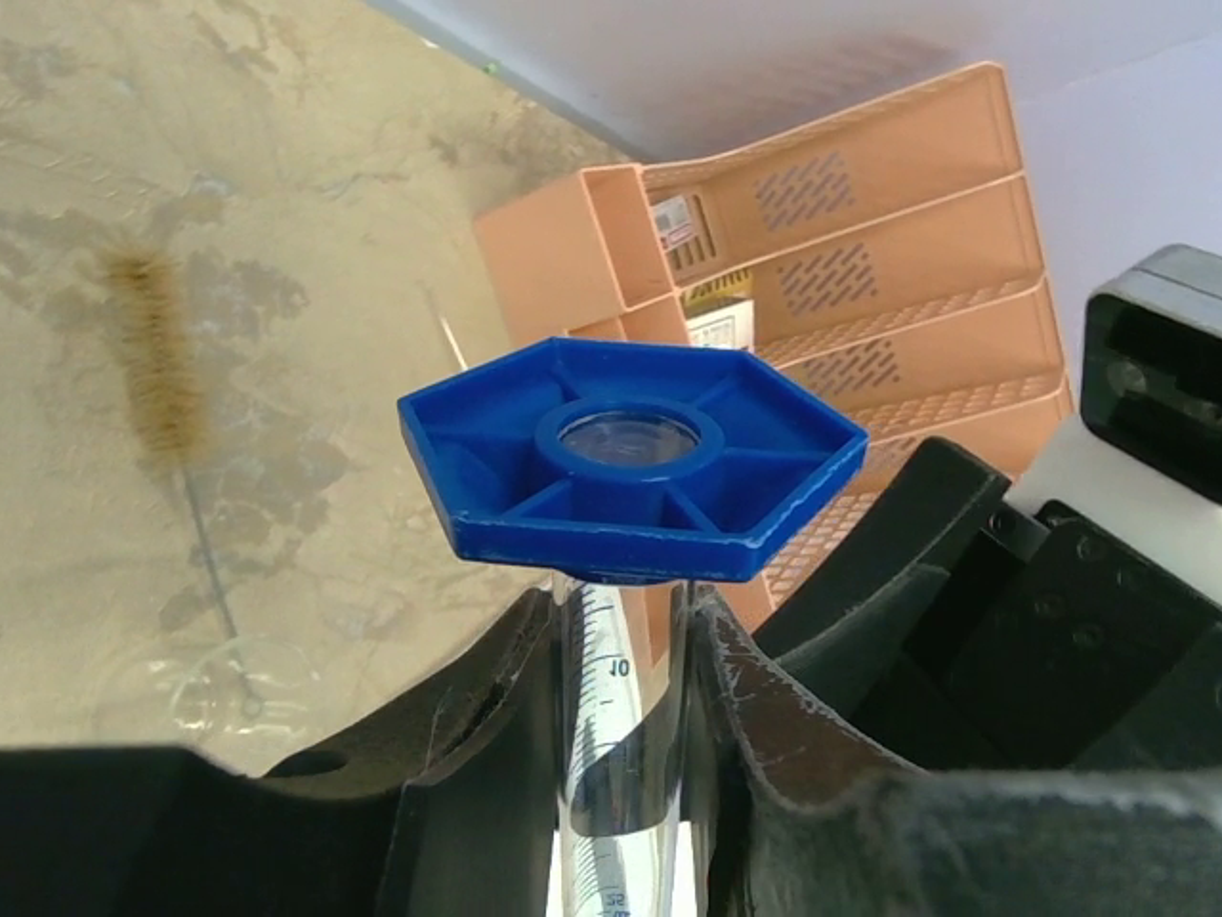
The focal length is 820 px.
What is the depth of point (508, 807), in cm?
9.0
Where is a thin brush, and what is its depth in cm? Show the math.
Location: (136, 268)
Opposite edges: (145, 451), (206, 438)
Size in pixels = sqrt((206 - 145)^2 + (451 - 438)^2) = 62 px
Actual size: about 2.5 cm
Depth = focal length * actual size / size in pixels = 820 * 2.5 / 62 = 33.1 cm
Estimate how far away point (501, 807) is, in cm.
8.7
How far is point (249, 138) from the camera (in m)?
0.389
